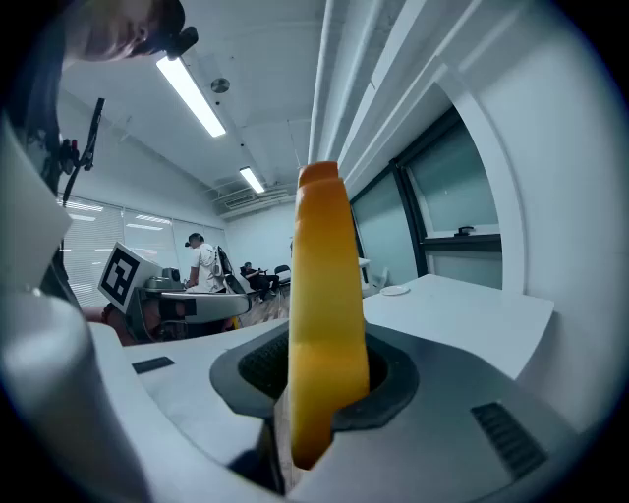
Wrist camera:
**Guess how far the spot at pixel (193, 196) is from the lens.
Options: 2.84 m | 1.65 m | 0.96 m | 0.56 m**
2.84 m

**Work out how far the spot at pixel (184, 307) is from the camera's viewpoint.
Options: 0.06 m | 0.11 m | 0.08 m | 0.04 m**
0.11 m

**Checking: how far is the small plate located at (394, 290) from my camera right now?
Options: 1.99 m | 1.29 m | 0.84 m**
0.84 m

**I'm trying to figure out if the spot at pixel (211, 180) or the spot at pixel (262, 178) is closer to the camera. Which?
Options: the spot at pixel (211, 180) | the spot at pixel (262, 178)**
the spot at pixel (211, 180)

